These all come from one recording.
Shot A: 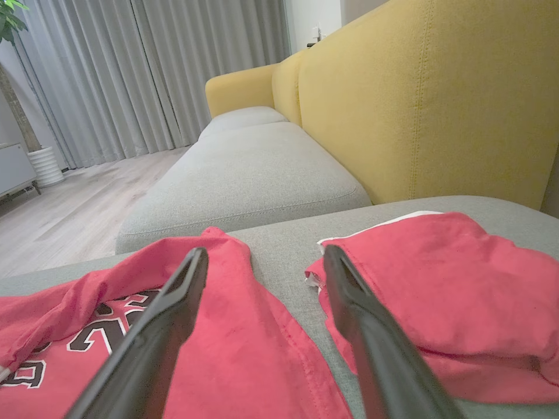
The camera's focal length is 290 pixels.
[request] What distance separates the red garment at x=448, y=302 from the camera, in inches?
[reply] 7.4 inches
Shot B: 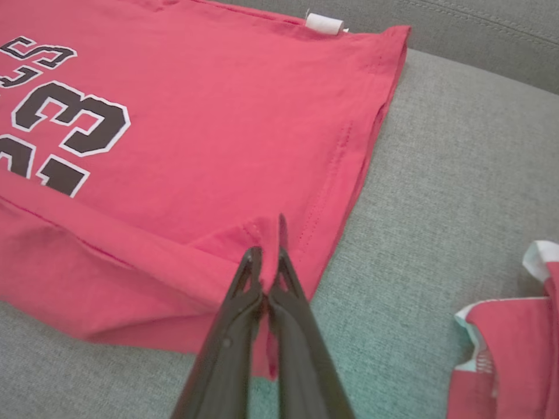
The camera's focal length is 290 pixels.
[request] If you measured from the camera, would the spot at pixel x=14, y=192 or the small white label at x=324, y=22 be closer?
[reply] The spot at pixel x=14, y=192
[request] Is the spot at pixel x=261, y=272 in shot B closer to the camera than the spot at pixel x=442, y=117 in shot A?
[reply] Yes
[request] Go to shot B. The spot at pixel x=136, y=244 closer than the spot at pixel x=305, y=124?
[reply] Yes
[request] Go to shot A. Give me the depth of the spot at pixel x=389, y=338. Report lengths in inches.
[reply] 2.7 inches
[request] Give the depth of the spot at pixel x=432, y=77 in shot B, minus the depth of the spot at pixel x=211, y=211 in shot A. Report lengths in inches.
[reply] -14.0 inches
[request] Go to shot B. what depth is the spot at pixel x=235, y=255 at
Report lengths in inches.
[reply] 5.1 inches
